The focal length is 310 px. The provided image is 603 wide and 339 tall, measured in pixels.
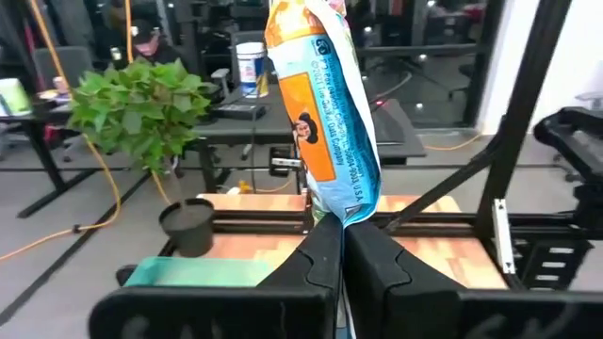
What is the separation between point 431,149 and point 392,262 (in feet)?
11.193

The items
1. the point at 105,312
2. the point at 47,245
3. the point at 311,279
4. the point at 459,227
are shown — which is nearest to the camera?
the point at 105,312

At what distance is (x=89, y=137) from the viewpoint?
52.3 cm

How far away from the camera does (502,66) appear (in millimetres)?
3047

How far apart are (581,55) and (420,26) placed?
144.6 cm

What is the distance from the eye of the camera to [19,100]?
1997 mm

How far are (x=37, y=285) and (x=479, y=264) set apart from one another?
90.14 inches

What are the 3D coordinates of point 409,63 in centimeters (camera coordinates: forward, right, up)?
(350.2, 121.0, 125.7)

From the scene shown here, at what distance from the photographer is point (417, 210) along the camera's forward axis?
0.692 metres

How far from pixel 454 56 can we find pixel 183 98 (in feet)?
12.035

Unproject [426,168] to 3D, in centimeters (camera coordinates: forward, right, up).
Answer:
(284.5, 113.9, 4.2)

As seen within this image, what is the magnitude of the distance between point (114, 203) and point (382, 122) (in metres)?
2.358

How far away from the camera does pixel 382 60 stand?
11.507 ft

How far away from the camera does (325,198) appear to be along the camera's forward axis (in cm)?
9.8

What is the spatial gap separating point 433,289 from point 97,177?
3.536 meters

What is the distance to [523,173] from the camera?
102.60 inches

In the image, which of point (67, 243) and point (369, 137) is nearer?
point (369, 137)

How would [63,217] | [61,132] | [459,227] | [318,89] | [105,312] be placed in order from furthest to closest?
[61,132] > [63,217] > [459,227] > [318,89] > [105,312]

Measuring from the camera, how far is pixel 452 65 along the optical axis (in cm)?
345.7

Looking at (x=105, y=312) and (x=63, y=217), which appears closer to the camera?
(x=105, y=312)

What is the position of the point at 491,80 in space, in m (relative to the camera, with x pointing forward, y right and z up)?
(3.151, 1.949, 0.960)

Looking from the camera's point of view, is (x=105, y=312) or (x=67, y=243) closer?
(x=105, y=312)

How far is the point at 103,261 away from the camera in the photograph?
1.928 meters
